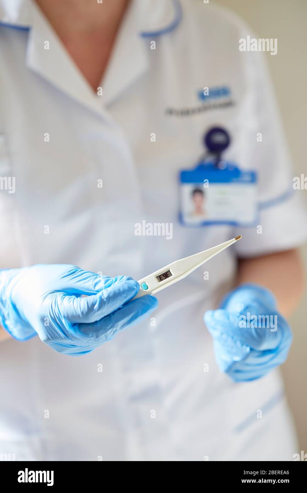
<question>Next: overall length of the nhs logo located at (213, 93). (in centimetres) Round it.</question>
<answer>4 cm</answer>
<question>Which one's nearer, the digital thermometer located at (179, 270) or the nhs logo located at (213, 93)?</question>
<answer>The digital thermometer</answer>
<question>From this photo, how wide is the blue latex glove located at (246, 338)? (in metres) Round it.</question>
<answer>0.10 m</answer>
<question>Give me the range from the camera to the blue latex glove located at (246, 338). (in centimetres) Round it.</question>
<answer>66 cm</answer>
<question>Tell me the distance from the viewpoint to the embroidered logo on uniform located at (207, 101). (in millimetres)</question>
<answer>736 mm</answer>
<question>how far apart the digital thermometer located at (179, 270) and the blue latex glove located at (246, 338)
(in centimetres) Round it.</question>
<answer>15 cm</answer>
